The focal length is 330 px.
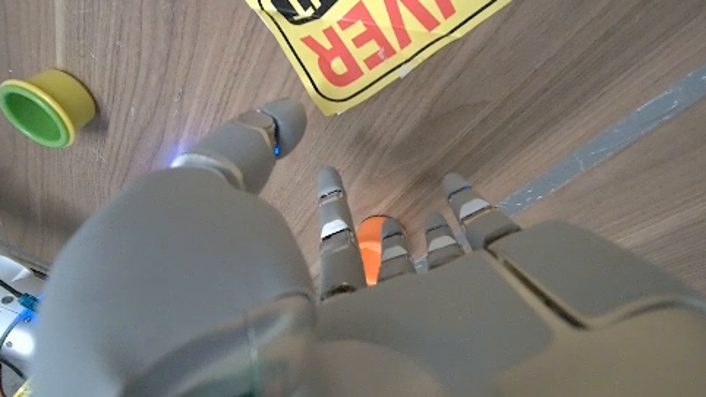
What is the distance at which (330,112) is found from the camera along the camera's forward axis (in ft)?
0.628

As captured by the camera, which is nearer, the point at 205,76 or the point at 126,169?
the point at 205,76

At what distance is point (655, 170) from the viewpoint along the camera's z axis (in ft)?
0.753

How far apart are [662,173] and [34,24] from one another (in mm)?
469

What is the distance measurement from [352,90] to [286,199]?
0.149 meters

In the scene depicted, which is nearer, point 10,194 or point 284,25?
point 284,25

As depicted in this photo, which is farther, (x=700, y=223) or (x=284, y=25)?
(x=700, y=223)

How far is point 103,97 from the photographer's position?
27.6 centimetres

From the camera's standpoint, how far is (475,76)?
0.211 meters

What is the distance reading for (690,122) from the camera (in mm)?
206

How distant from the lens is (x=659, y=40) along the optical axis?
181 millimetres

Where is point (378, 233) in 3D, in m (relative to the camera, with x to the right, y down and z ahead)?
(0.022, 0.028, 0.283)

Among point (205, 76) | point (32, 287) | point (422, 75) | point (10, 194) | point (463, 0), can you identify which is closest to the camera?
point (463, 0)

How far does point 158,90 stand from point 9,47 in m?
0.127

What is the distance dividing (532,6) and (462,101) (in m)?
0.061

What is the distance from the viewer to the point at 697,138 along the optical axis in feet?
0.691

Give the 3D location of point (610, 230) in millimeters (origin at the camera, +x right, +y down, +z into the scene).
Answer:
(209, 24, 269)

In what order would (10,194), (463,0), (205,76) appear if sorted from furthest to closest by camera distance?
1. (10,194)
2. (205,76)
3. (463,0)

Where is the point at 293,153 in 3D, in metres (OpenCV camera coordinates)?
(-0.051, -0.036, 0.277)

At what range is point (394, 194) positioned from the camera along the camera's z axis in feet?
0.935

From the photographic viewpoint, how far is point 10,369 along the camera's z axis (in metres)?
0.296

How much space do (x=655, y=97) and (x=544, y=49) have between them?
7.5 cm

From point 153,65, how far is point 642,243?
411 millimetres
